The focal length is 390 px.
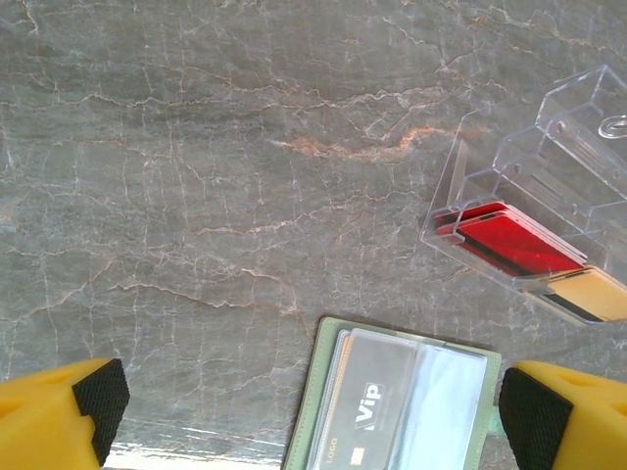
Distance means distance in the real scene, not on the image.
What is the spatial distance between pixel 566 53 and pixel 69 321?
0.42 metres

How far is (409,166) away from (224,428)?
207mm

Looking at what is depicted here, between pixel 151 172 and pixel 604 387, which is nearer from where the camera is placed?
pixel 604 387

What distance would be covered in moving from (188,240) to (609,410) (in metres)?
0.19

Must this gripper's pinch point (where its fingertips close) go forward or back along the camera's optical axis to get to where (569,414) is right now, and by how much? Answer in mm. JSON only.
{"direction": "back", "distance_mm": 23}

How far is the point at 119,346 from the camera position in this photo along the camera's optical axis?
0.662ft

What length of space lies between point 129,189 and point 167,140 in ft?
0.11

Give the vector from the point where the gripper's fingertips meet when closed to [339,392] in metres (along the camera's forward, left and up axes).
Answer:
(0.149, -0.018, -0.064)

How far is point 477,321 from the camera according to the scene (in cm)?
29.9

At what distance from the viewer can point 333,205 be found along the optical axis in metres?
0.25

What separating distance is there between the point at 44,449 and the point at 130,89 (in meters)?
0.18

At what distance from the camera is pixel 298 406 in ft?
0.79

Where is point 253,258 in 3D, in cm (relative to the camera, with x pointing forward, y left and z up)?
(22.9, 3.3, -1.3)

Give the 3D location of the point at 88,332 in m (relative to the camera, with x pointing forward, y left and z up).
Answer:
(0.196, 0.113, -0.050)

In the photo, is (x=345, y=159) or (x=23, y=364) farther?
(x=345, y=159)

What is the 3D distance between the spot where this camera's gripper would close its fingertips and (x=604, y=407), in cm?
5.7

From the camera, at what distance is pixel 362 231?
258mm

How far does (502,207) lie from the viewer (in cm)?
23.4

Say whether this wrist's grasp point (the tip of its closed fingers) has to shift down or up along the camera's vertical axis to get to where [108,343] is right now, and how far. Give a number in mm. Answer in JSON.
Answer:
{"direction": "down", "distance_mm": 21}

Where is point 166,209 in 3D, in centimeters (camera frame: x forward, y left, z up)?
(21.0, 7.8, 1.5)

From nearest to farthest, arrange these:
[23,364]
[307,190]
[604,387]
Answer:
[604,387] → [23,364] → [307,190]

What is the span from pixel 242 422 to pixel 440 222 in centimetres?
18.6

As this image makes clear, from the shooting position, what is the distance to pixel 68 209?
0.19 m

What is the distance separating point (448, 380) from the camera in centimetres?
27.5

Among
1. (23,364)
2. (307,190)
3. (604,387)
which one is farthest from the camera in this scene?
(307,190)

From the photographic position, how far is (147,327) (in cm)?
20.7

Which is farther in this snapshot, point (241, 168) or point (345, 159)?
point (345, 159)
